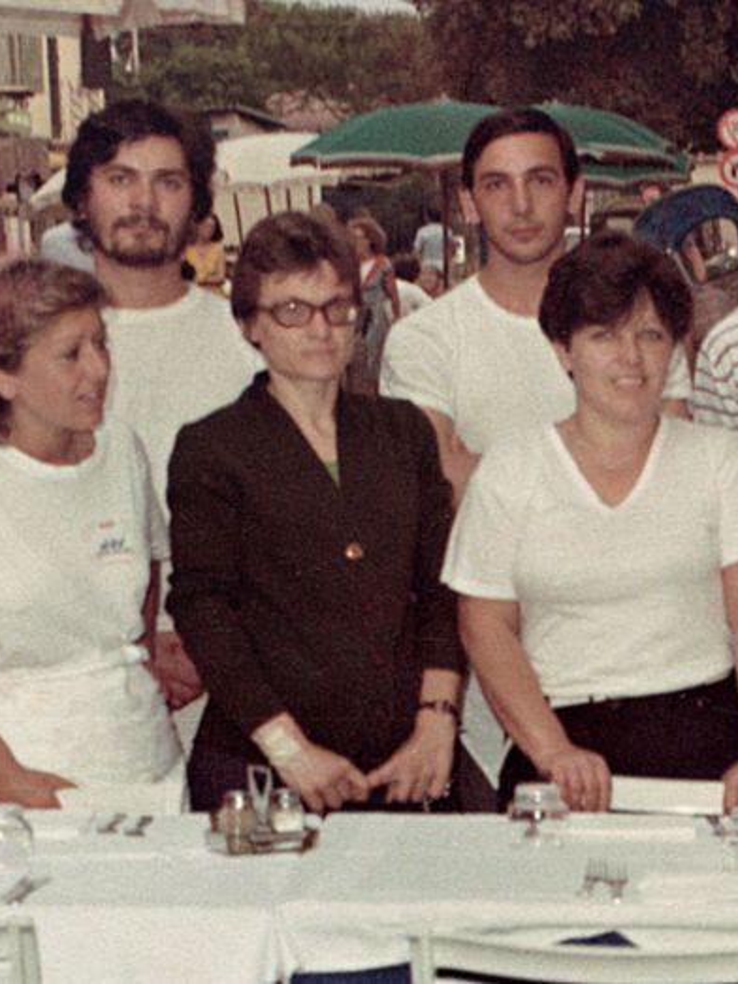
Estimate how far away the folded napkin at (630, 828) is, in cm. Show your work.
Endpoints: (559, 825), (698, 830)
True span ≈ 25.0 cm
Apparent span = √((698 − 559)² + (830 − 825)²) = 139 px
Focal length ≈ 2480 px
Distance from the camera = focal length × true span / apparent span = 2480 × 25.0 / 139 = 446.0 cm
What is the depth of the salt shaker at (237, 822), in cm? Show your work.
Endpoints: (236, 789), (236, 855)
True span ≈ 11.4 cm
Apparent span = 855 − 789 = 66 px
Distance from the camera = focal length × true span / apparent span = 2480 × 11.4 / 66 = 428.4 cm
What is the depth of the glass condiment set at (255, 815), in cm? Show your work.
Endpoints: (209, 831), (314, 831)
True span ≈ 18.4 cm
Apparent span = 314 − 209 = 105 px
Distance from the camera = focal length × true span / apparent span = 2480 × 18.4 / 105 = 434.6 cm
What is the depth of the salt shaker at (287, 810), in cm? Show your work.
Endpoints: (287, 787), (287, 833)
True span ≈ 7.9 cm
Apparent span = 833 − 787 = 46 px
Distance from the camera = focal length × true span / apparent span = 2480 × 7.9 / 46 = 425.9 cm
